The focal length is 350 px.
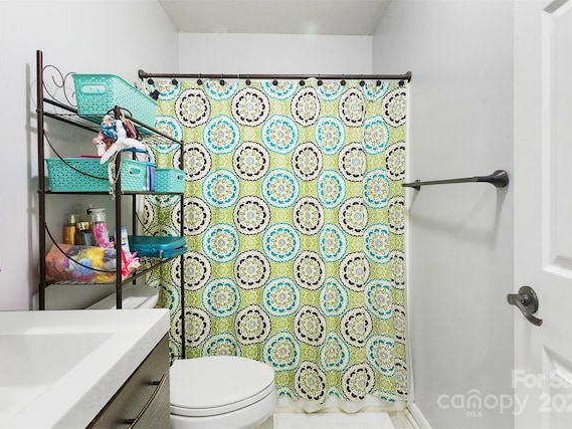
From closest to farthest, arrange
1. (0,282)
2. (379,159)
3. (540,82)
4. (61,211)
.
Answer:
(540,82)
(0,282)
(61,211)
(379,159)

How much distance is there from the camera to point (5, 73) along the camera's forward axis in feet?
3.44

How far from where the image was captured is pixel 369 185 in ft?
6.23

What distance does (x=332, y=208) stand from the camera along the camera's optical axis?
1887 millimetres

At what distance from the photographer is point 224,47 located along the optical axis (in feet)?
8.45

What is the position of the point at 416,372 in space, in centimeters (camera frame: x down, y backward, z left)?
(84, -187, -70)

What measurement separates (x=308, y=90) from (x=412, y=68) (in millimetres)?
552

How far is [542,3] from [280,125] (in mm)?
1281

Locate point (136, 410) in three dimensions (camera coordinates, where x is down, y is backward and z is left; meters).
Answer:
(0.45, -0.82, 0.34)

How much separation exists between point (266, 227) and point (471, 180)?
1.05 meters

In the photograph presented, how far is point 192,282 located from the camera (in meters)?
1.90

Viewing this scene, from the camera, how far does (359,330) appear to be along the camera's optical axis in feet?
6.29

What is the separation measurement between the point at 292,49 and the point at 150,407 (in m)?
2.40

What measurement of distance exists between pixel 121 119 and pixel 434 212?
132 centimetres

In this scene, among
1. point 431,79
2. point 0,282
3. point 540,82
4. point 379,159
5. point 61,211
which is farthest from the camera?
point 379,159

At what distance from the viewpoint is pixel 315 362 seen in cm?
194

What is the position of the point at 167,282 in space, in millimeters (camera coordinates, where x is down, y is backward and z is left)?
(360, -1882, 625)

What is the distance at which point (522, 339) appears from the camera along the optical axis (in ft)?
2.72

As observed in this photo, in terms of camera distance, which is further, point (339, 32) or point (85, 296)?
point (339, 32)

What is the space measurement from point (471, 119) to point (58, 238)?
1.56 meters

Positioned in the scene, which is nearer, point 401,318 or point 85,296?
point 85,296

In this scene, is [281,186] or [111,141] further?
[281,186]

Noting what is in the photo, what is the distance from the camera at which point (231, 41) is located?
257 centimetres
